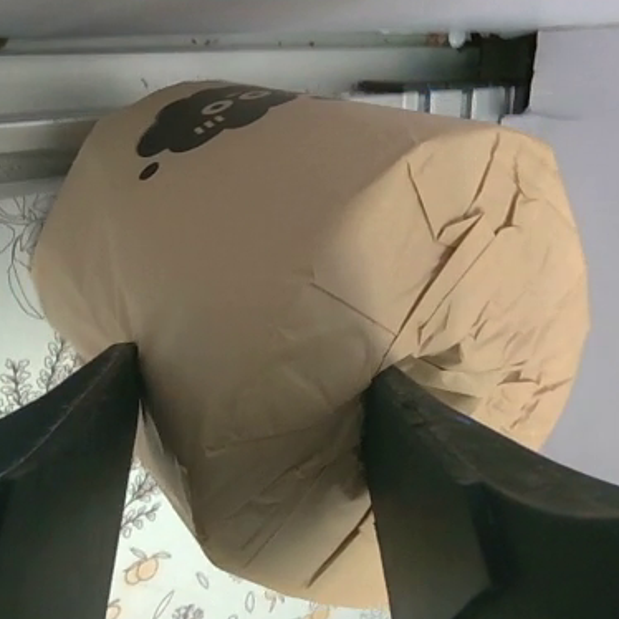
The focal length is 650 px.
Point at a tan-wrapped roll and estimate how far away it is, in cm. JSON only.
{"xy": [285, 245], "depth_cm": 11.7}
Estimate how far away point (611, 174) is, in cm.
28.4
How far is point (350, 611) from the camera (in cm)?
33.2
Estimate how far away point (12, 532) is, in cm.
7.4
